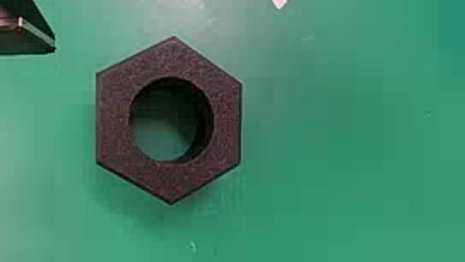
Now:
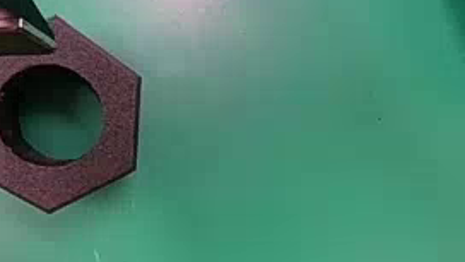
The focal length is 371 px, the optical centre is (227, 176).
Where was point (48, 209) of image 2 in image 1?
[170, 201]
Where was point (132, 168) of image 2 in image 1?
[236, 163]
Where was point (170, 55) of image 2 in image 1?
[247, 64]
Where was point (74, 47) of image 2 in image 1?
[187, 61]
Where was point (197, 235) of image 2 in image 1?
[275, 223]
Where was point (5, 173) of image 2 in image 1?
[134, 170]
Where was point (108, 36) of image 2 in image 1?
[195, 50]
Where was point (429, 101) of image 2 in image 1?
out of view
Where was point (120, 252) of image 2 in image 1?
[211, 241]
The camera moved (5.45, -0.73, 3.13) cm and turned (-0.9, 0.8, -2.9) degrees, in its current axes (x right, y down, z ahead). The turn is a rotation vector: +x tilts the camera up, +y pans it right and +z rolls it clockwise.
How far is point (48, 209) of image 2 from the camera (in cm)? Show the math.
In image 1: (170, 201)
Lens distortion: small
Corrected for the turn = (170, 201) rotated by (0.9, -0.8, 2.9) degrees = (164, 192)
Parallax in x = 164 - 48 = 116 px
Pixels from centre = 164 - 227 = -63 px
Depth = (focal length * move right - pixels from centre * move ahead) / parallax = (371 * 5.45 - (-63) * 3.13) / 116 = (2021.95 - (-197.19)) / 116 = 2219.14 / 116 = 19.1 cm
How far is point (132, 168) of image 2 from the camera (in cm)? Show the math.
In image 1: (236, 163)
Lens distortion: small
Corrected for the turn = (236, 163) rotated by (0.9, -0.8, 2.9) degrees = (232, 158)
Parallax in x = 232 - 132 = 100 px
Pixels from centre = 232 - 227 = 5 px
Depth = (focal length * move right - pixels from centre * move ahead) / parallax = (371 * 5.45 - 5 * 3.13) / 100 = (2021.95 - 15.65) / 100 = 2006.3 / 100 = 20.1 cm
